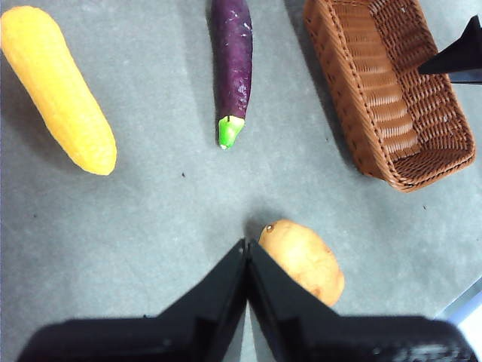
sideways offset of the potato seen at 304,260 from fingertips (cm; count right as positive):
4.9
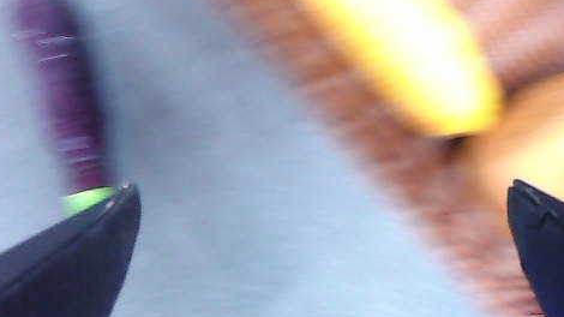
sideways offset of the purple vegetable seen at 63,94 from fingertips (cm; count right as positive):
-16.1
